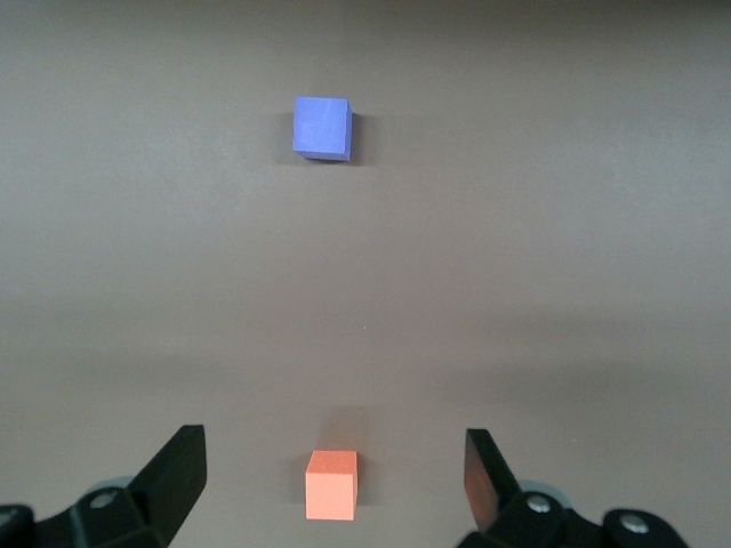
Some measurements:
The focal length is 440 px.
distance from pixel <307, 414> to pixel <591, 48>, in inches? 23.2 in.
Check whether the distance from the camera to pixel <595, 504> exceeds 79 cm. No.
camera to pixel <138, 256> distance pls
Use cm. 58.6 cm.
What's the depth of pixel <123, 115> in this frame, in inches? 22.2 in.
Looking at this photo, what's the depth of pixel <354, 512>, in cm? 61.9 cm.
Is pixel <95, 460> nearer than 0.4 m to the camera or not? No.
